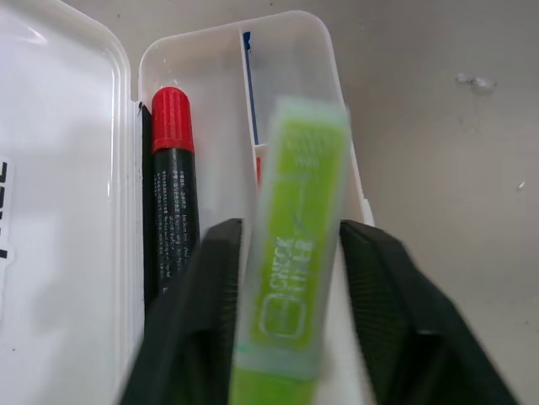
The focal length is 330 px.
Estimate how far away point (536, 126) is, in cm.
13.3
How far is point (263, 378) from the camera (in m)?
0.090
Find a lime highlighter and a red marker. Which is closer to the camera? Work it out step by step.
Lime highlighter: pixel (296, 245), depth: about 9.3 cm
Red marker: pixel (170, 194), depth: about 12.9 cm
Depths: 9.3 < 12.9
Closer: lime highlighter
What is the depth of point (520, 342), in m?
0.113
